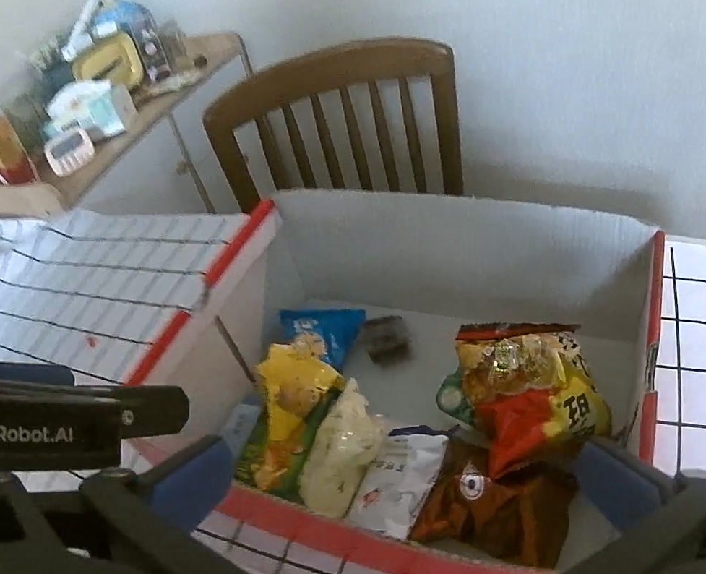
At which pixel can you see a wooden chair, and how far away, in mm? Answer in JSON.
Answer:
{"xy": [340, 124], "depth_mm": 1000}

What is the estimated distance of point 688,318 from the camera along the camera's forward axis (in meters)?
0.357

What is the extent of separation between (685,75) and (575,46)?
233 millimetres

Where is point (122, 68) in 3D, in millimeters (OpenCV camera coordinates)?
(-490, -458, 991)

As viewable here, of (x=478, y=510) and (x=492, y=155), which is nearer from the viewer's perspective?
(x=478, y=510)

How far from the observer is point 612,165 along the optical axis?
41.92 inches

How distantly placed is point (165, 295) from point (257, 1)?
0.813 m

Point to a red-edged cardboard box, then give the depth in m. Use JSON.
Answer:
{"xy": [648, 345], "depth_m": 0.236}

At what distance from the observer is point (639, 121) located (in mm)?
971

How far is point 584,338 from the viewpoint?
365mm

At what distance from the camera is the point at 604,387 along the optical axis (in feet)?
1.098

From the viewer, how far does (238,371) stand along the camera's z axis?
387 millimetres

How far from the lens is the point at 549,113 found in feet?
3.399

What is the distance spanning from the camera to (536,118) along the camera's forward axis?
1.055m

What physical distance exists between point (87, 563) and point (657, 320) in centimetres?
26.3

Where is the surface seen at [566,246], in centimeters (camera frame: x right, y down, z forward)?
(13.6, -2.7, 32.6)

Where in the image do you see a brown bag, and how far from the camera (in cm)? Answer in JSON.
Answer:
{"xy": [492, 511], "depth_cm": 25.2}

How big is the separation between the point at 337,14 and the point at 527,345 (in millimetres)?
965

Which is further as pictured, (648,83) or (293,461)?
(648,83)

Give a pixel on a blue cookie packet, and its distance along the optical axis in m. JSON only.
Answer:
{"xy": [319, 330], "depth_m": 0.386}

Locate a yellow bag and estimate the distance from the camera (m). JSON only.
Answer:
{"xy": [293, 392], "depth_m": 0.317}

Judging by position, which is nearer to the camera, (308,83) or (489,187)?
(308,83)
